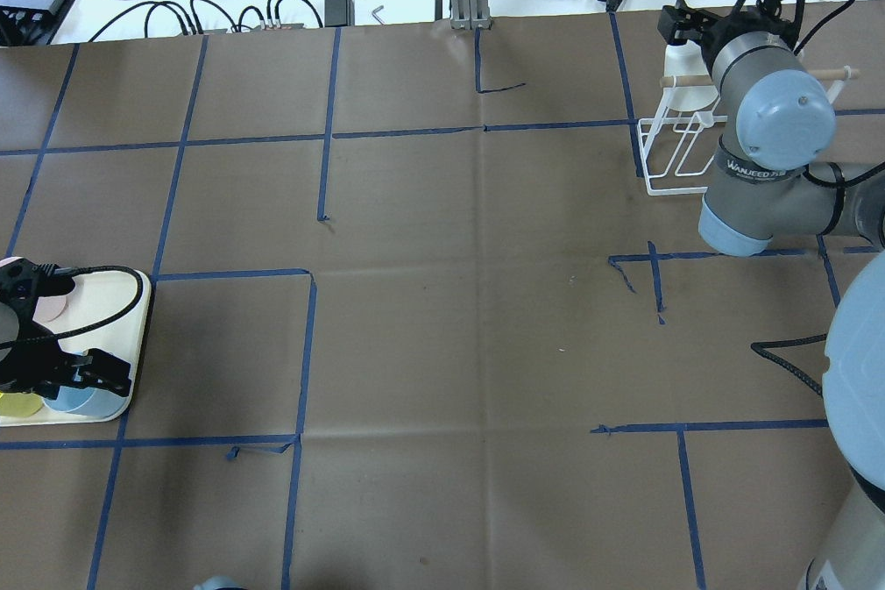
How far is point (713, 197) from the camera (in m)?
0.627
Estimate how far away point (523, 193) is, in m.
0.935
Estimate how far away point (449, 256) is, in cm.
89.2
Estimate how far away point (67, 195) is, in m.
0.981
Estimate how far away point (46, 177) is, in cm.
99.5
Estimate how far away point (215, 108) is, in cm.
103.4
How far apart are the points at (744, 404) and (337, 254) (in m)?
0.593
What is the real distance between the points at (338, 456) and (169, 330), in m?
0.313
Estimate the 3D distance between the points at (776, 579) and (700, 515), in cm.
10.1
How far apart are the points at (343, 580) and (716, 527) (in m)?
0.446
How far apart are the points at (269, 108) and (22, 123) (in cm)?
42.7
